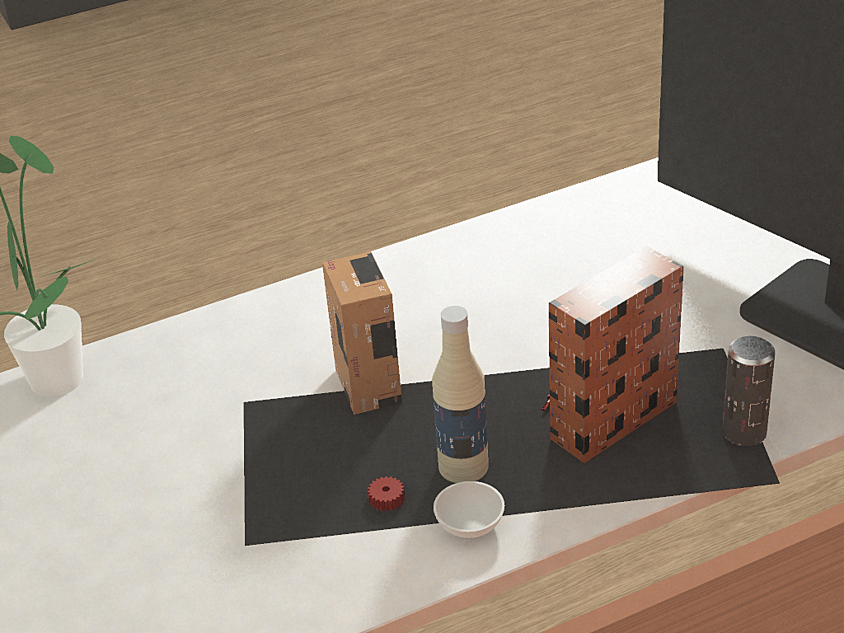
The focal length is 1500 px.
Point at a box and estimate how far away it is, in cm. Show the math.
Pixel: (614, 352)
Edges: (607, 447), (617, 263)
Apparent span = √((617 − 607)² + (447 − 263)²) = 184 px
True span ≈ 22.8 cm
Depth = focal length × true span / apparent span = 1500 × 22.8 / 184 = 185.9 cm
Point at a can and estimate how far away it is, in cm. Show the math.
Pixel: (747, 391)
Edges: (726, 389), (771, 393)
Apparent span = √((771 − 726)² + (393 − 389)²) = 45 px
True span ≈ 5.2 cm
Depth = focal length × true span / apparent span = 1500 × 5.2 / 45 = 173.3 cm
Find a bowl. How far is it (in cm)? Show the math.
Pixel: (469, 508)
Edges: (433, 509), (504, 509)
Apparent span = 504 − 433 = 71 px
True span ≈ 8.0 cm
Depth = focal length × true span / apparent span = 1500 × 8.0 / 71 = 169.0 cm
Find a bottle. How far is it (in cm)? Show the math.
Pixel: (459, 403)
Edges: (432, 395), (484, 392)
Apparent span = √((484 − 432)² + (395 − 392)²) = 52 px
True span ≈ 5.9 cm
Depth = focal length × true span / apparent span = 1500 × 5.9 / 52 = 170.2 cm
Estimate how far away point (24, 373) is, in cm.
194.3
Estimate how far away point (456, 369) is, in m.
1.687
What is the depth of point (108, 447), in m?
1.871
